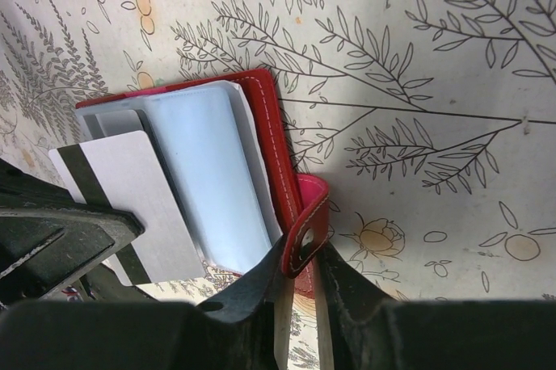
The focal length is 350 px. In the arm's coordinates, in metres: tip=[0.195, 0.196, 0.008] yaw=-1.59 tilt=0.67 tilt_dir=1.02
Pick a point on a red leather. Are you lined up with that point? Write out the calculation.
Red leather: pixel (291, 197)
Where the gripper would land if lowered straight down: (311, 234)
Error right in the picture ~ -0.004 m
Error up in the picture ~ 0.020 m
Picture right, in the arm's axes = (cos(yaw), sin(yaw)) = (cos(-1.59), sin(-1.59)) = (-0.019, -1.000)
Picture up, in the arm's axes = (-sin(yaw), cos(yaw)) = (1.000, -0.019)
Move = error right * picture right + error up * picture up = -0.004 * (-0.019, -1.000) + 0.020 * (1.000, -0.019) = (0.020, 0.004) m
Goal = tip + move = (0.195, 0.196) + (0.020, 0.004) = (0.215, 0.200) m
Distance to move = sqrt(0.020**2 + 0.004**2) = 0.02040 m
Lined up (within 0.02 m)? 0.02040 >= 0.02, so no
